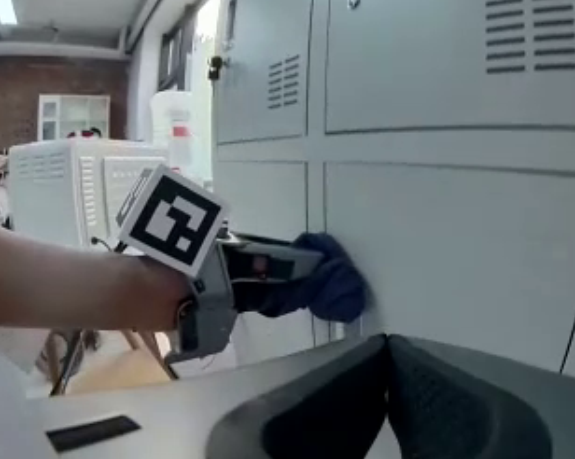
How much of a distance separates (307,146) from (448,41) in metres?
0.20

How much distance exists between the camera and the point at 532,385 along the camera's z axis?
0.05 metres

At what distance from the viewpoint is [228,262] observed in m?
0.25

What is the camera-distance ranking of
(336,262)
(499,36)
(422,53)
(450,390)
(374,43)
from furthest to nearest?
1. (336,262)
2. (374,43)
3. (422,53)
4. (499,36)
5. (450,390)

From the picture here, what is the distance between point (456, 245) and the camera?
201 millimetres

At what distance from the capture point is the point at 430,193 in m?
0.21

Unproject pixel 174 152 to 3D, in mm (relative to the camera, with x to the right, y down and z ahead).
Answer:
(-697, -448, 1737)

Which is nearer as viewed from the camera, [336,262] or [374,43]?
[374,43]

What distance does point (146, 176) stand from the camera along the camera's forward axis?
23.0cm

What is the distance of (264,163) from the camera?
0.41 metres

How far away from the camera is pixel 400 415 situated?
8.5 centimetres

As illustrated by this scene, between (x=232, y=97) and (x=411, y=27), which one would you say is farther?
(x=232, y=97)

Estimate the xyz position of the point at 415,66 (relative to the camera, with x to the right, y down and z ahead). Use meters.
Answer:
(0.101, -0.142, 0.201)

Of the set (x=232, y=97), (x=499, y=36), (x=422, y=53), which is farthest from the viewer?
(x=232, y=97)

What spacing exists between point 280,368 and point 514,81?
0.22m

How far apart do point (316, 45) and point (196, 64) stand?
3137 millimetres

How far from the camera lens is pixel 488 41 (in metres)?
0.15

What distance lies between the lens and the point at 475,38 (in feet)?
0.50

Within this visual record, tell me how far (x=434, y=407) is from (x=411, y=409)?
0.01 meters

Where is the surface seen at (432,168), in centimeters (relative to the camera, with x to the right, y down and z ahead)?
(11.7, -5.0, 20.7)

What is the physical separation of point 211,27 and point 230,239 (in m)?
3.08

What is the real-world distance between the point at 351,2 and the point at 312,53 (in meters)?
0.07
